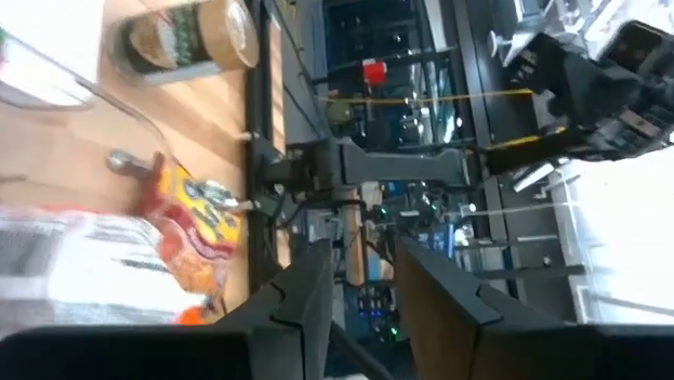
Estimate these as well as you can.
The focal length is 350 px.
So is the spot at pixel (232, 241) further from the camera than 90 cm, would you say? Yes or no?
no
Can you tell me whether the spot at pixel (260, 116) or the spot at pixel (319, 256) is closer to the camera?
spot at pixel (319, 256)
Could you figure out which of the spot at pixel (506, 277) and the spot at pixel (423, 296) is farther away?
spot at pixel (506, 277)
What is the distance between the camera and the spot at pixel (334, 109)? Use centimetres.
536.9
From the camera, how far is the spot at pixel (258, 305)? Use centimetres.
6.4
